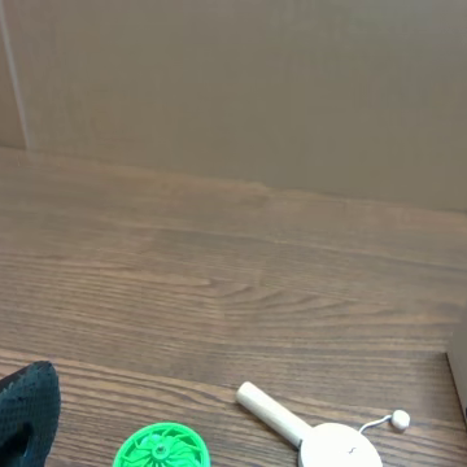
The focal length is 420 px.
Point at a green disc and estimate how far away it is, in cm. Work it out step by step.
Location: (166, 445)
Edges: (123, 444), (204, 444)
Size in the image = 204 − 123 = 81 px
Physical size ≈ 4.4 cm
Distance from the camera = focal length × physical size / size in the image = 420 × 4.4 / 81 = 22.8 cm
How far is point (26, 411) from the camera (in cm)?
8.2
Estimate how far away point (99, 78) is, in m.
0.571
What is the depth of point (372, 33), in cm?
50.8
